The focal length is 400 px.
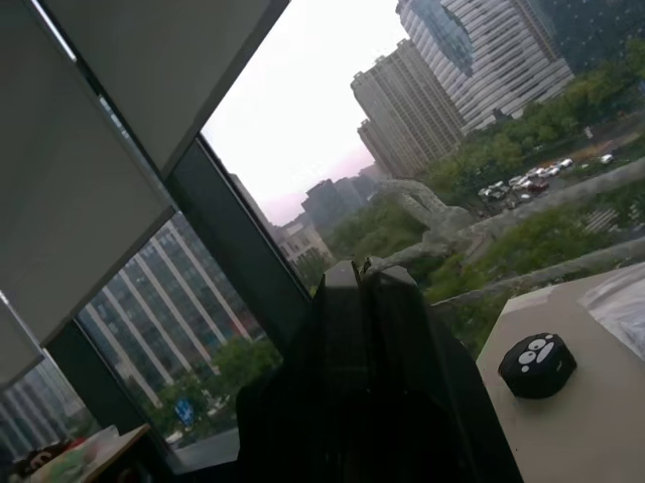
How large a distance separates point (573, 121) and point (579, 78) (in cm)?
6.4

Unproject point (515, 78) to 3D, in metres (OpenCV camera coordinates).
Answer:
(0.313, -0.276, 0.650)

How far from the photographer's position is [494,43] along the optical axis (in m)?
0.645

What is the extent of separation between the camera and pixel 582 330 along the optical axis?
0.464 metres

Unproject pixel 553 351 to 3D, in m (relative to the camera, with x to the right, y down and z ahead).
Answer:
(0.235, 0.108, 0.408)

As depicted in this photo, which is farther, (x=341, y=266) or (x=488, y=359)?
(x=488, y=359)

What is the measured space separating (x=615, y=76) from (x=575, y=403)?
19.05 inches

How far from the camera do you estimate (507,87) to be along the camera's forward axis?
2.170ft

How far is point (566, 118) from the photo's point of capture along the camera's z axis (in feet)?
2.079

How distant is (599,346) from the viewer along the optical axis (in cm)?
41.8

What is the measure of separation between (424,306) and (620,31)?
0.693 meters

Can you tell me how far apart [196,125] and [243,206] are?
0.217m

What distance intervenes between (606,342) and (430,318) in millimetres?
453

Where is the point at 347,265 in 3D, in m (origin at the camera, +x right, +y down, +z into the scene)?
(0.005, 0.004, 0.088)

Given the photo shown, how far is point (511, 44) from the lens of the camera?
0.633 meters

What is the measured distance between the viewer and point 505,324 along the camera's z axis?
0.636 m

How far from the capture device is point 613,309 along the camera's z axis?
45.5 centimetres

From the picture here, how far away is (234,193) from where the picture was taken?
0.979 m
